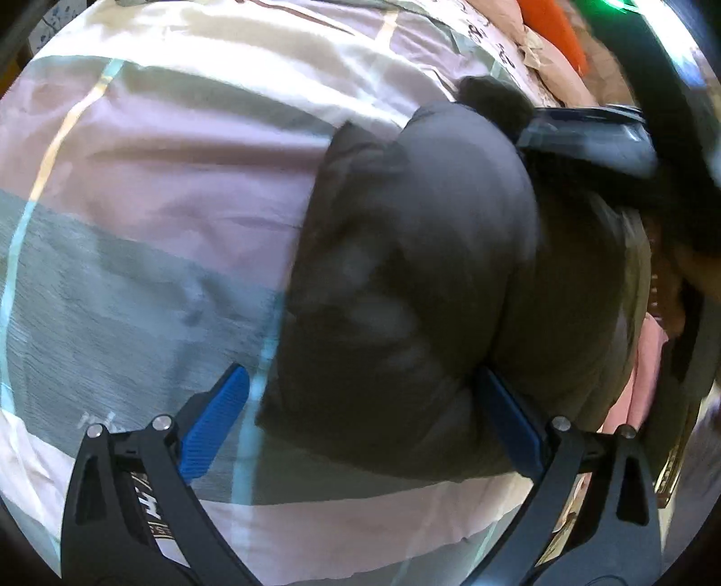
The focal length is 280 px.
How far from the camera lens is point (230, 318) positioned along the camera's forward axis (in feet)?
0.423

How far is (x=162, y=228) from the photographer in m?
0.115

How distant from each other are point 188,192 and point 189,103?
64 millimetres

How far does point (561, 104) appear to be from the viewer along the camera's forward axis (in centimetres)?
55.4

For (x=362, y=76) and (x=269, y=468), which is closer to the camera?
(x=269, y=468)

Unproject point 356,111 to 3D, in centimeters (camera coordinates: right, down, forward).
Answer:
(-0.3, -12.7, 16.9)

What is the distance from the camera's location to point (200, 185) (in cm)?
12.5

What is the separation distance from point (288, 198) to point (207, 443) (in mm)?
125

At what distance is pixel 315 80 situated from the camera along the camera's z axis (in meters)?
0.158

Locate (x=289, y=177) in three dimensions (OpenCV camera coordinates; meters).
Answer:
(-0.040, -0.062, 0.144)

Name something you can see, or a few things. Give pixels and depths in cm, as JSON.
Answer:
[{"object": "bed", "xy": [149, 189], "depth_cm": 11.0}]

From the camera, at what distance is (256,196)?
0.136 m

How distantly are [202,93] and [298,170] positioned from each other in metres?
0.088

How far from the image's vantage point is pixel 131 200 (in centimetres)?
10.5

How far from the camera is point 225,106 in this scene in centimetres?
12.9

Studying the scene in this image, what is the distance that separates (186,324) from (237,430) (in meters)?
0.063

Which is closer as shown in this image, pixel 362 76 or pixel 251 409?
pixel 251 409
